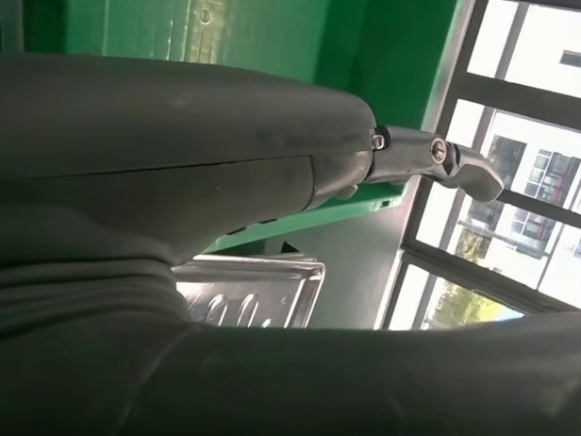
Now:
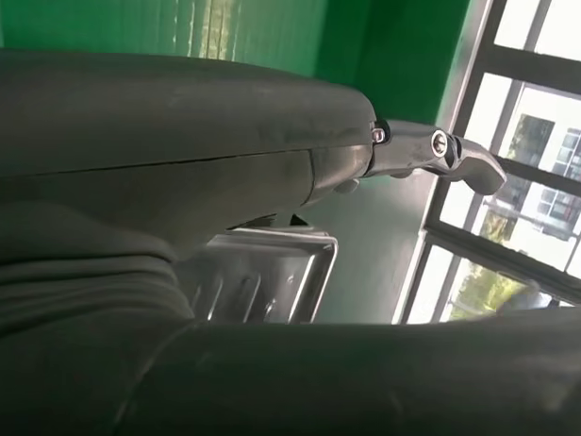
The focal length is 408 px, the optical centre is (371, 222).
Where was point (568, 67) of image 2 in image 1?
[537, 94]
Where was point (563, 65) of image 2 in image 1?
[533, 92]
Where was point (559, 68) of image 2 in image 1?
[529, 95]
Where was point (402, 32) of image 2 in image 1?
[382, 77]
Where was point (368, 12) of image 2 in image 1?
[351, 59]
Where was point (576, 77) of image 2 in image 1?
[545, 104]
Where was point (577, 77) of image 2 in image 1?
[546, 104]
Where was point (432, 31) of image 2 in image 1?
[409, 78]
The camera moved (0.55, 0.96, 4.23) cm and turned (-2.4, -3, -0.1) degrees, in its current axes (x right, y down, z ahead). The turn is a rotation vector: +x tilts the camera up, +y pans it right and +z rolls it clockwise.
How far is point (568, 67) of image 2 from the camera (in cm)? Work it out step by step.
Same point in image 1: (537, 94)
Lens distortion: small
Corrected for the turn = (537, 94) rotated by (2.4, 3, 0.1) degrees = (565, 72)
Disparity in y = 72 − 67 = 5 px, too small to triangulate
Estimated depth ≈ 197.2 cm
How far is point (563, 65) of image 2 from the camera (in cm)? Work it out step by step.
Same point in image 1: (533, 92)
Lens distortion: small
Corrected for the turn = (533, 92) rotated by (2.4, 3, 0.1) degrees = (561, 70)
Disparity in y = 70 − 65 = 5 px, too small to triangulate
Estimated depth ≈ 198.1 cm
